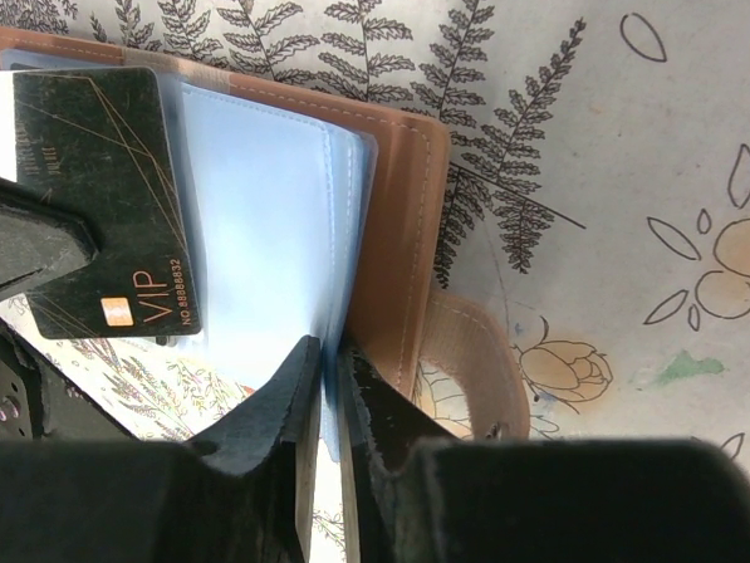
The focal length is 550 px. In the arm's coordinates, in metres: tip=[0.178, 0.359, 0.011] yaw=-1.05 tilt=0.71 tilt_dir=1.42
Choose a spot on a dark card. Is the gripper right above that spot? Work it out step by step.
Dark card: pixel (92, 140)
Spot straight below the gripper: (343, 336)
Error right in the image ≈ -0.070 m
Error up in the image ≈ 0.051 m
Image right, in the arm's axes = (cos(yaw), sin(yaw)) = (cos(-1.05), sin(-1.05)) = (0.498, -0.867)
Image up, in the arm's axes = (-sin(yaw), cos(yaw)) = (0.867, 0.498)
Move = error right · image right + error up · image up = -0.070 · (0.498, -0.867) + 0.051 · (0.867, 0.498) = (0.009, 0.086) m
Goal = tip + move = (0.178, 0.359) + (0.009, 0.086) = (0.187, 0.445) m
Length of the move = √(0.009² + 0.086²) = 0.086 m
Lined up (within 0.02 m)? 0.086 ≥ 0.02, so no
